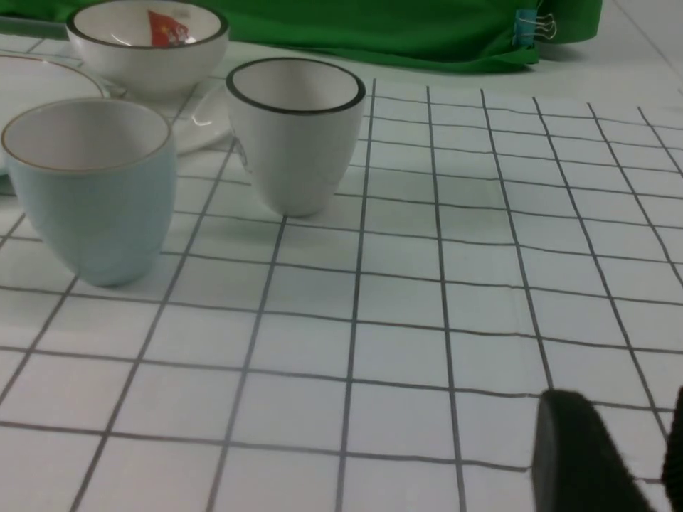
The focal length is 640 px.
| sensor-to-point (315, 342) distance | 12.3 inches |
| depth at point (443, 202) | 16.5 inches |
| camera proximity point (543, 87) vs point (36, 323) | point (36, 323) |
